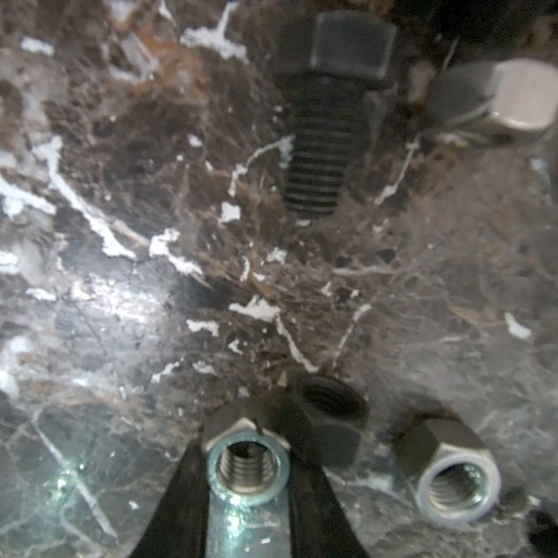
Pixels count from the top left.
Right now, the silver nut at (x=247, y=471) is 0.7 cm from the gripper tips.
